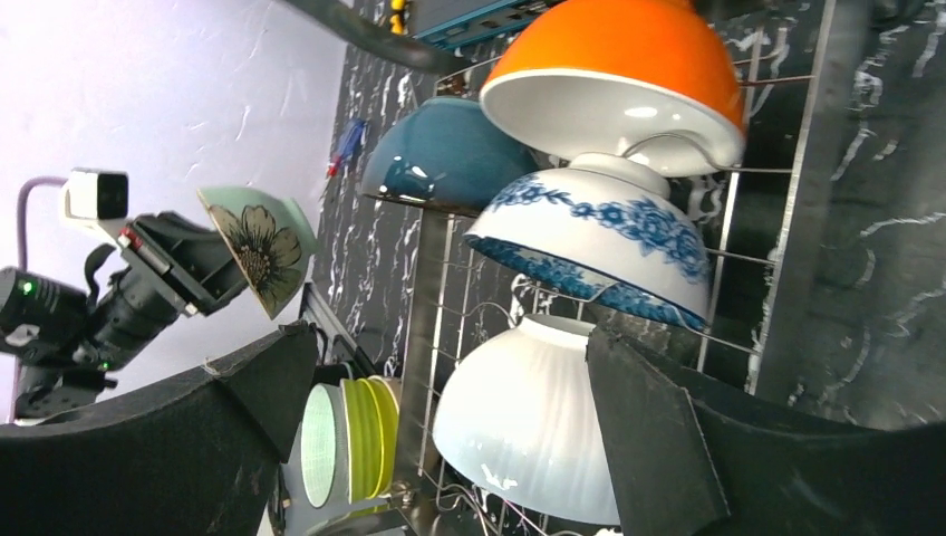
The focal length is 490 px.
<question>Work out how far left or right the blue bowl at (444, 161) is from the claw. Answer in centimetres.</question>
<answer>0.7 cm to the left, more or less.</answer>
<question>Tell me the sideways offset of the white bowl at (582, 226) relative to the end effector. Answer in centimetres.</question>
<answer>It's 4.9 cm to the right.</answer>
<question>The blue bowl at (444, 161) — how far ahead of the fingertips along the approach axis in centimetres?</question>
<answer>14.9 cm forward.</answer>
